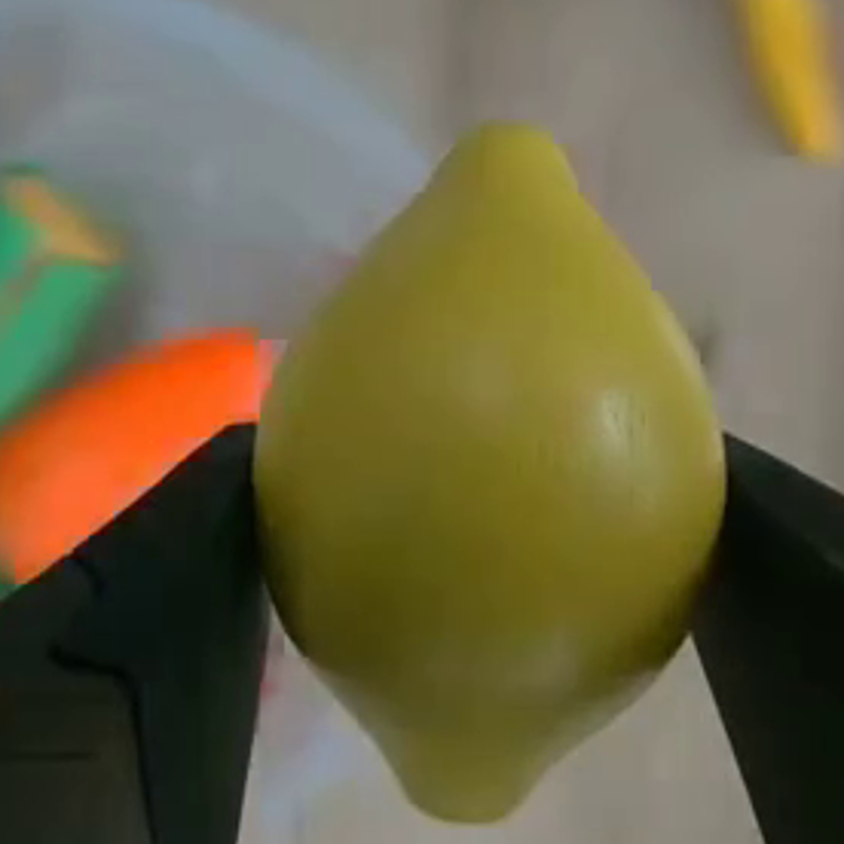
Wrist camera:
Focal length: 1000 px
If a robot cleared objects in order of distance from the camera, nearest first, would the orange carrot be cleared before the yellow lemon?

no

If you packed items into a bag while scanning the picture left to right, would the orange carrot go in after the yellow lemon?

no

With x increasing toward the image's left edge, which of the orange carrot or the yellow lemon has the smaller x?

the yellow lemon

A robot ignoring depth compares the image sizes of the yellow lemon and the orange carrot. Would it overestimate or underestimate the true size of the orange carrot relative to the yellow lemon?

underestimate

